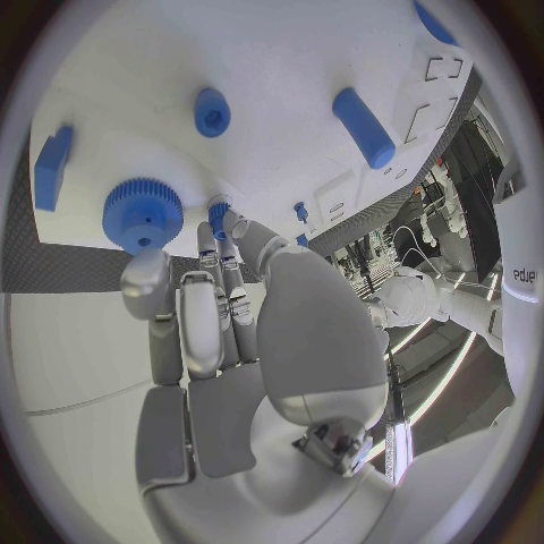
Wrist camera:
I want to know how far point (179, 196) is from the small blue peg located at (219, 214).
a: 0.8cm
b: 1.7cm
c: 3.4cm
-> c
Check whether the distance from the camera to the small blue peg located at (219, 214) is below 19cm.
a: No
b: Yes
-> b
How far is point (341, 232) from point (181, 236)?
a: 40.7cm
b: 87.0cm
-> a
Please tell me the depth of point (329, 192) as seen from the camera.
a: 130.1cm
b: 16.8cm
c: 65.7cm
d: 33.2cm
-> b
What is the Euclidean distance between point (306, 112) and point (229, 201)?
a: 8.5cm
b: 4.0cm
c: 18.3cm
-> a
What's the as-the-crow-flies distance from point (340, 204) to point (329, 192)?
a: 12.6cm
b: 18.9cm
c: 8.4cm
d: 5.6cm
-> d
